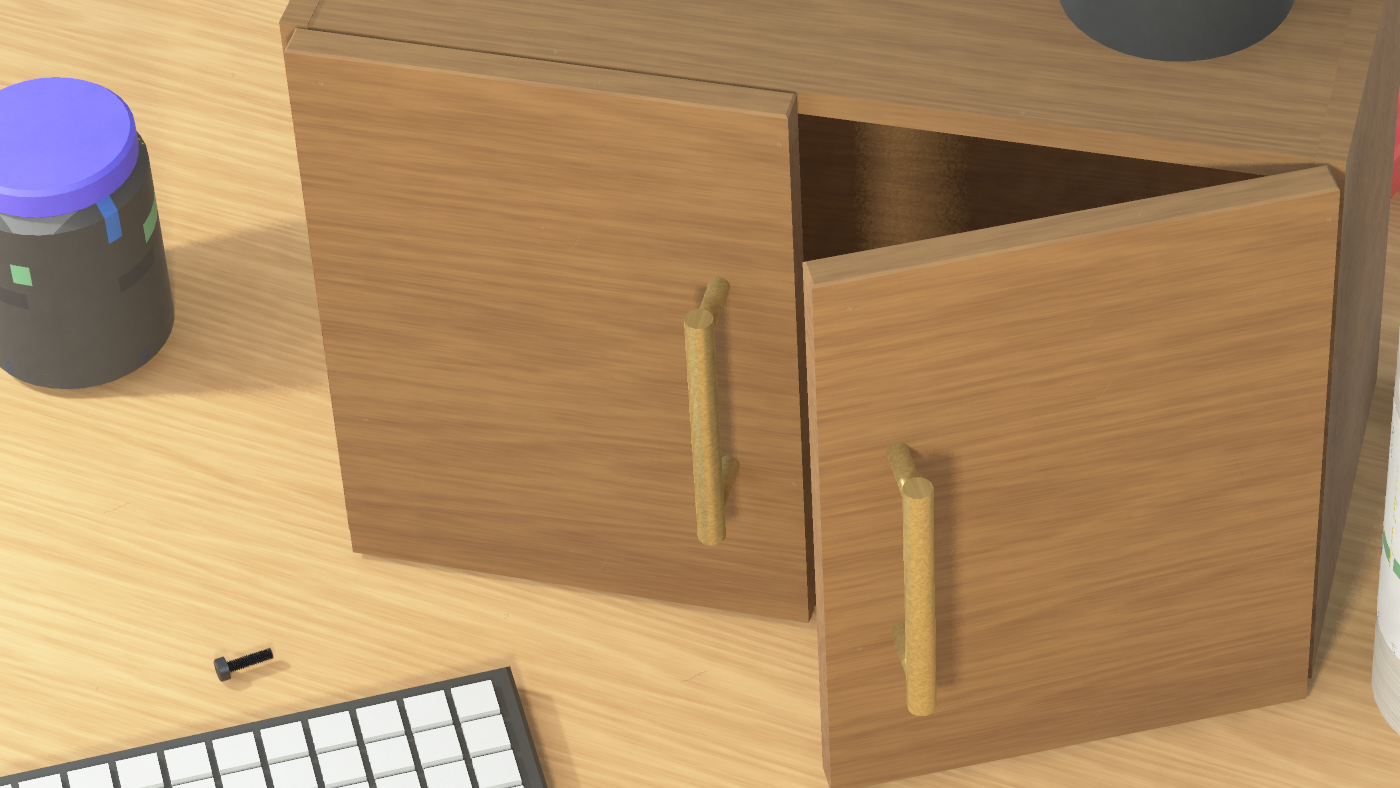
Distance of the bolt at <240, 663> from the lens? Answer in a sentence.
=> The camera sees the bolt at <240, 663> at a depth of 1.87 meters.
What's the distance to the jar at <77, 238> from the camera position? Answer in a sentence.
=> The jar at <77, 238> sits 1.94 meters from the camera.
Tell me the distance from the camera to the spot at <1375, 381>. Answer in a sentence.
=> In camera coordinates, the spot at <1375, 381> has a depth of 1.97 meters.
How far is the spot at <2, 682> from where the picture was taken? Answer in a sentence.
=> In this image, the depth of the spot at <2, 682> is roughly 1.88 meters.
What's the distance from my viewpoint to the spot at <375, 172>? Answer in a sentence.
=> From the viewpoint of this photo, the spot at <375, 172> is 1.77 meters away.
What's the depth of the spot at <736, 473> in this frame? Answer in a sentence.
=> The spot at <736, 473> is at a depth of 1.82 meters.
